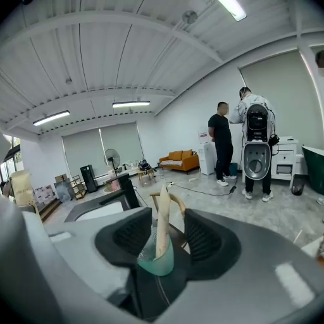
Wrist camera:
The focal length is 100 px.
Operator: Distance of pixel (180, 108) from the lens?
(A) 7.41 metres (B) 3.33 metres (C) 4.97 metres
Robot: B
Operator: Distance of pixel (180, 80) from the lens?
(A) 2.39 metres (B) 1.63 metres (C) 3.51 metres (D) 1.11 metres
Robot: A
Operator: Distance of pixel (191, 190) from the lens?
(A) 1.98 metres (B) 4.29 metres
Robot: A
Operator: Distance of pixel (126, 192) from the lens?
(A) 0.38 metres (B) 0.57 metres
Robot: A
Operator: Distance of pixel (195, 91) from the lens?
(A) 0.63 metres (B) 1.00 metres (C) 2.56 metres (D) 1.60 metres
Robot: C
Operator: Distance of pixel (227, 85) from the lens?
(A) 0.91 metres (B) 1.74 metres
Robot: B
